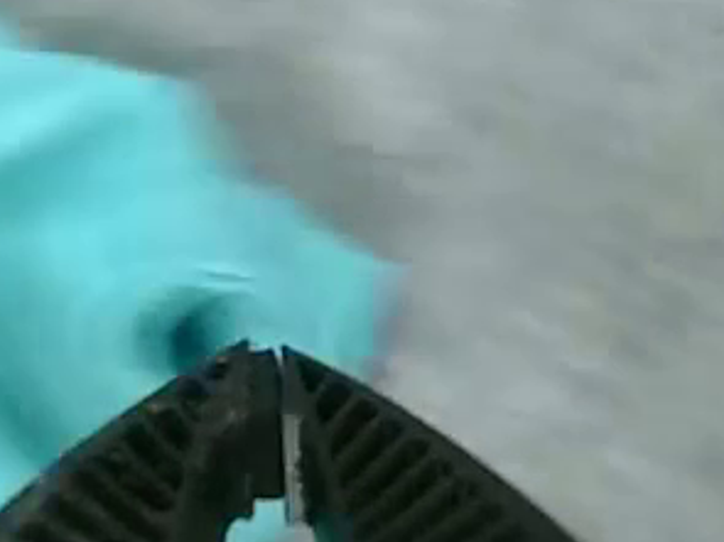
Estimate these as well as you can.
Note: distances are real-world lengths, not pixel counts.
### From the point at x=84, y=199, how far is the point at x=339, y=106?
1.9 inches

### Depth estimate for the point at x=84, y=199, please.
7.9 inches

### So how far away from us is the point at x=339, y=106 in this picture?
8.1 inches

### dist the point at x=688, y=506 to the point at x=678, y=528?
0.2 inches

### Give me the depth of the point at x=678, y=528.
9.3 inches

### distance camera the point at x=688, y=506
9.3 inches

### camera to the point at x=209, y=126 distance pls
8.0 inches

